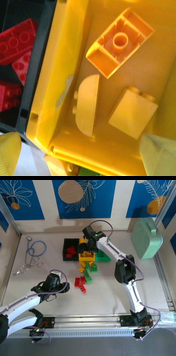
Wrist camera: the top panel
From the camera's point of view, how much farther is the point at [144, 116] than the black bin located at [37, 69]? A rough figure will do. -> ~3 cm
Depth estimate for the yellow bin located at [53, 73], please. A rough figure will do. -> ~10 cm
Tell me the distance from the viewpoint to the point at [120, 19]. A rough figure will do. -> ~13 cm
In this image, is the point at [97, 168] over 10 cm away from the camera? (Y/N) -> Y
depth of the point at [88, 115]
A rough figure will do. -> ~15 cm
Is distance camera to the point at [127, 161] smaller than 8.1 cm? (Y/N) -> N
